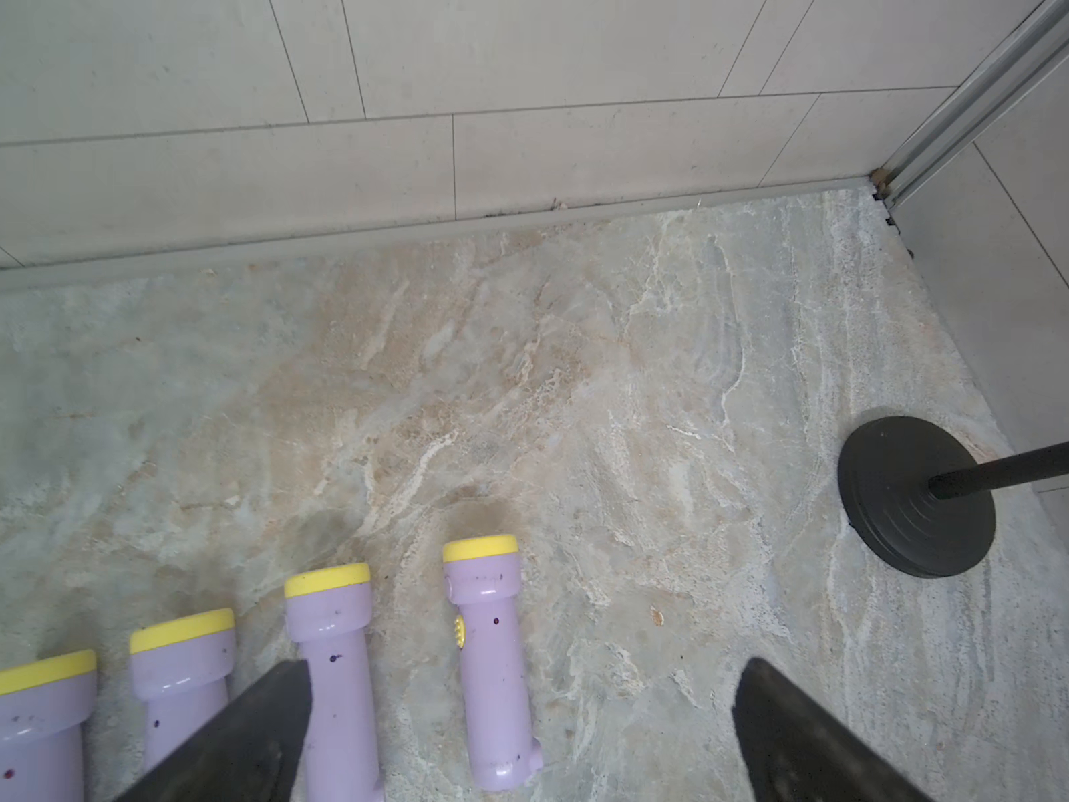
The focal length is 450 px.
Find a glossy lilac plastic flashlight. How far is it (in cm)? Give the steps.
Pixel: (480, 561)
Endpoints: (460, 667), (523, 659)
Size in pixels = sqrt((523 - 460)**2 + (667 - 659)**2) = 64 px
Real size ~ 3.5 cm
Distance from the camera = focal length * real size / size in pixels = 450 * 3.5 / 64 = 24.6 cm
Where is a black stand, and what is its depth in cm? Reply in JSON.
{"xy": [917, 488], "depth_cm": 32.9}
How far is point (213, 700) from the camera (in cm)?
23.0
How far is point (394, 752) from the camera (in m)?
0.26
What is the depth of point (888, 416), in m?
0.35
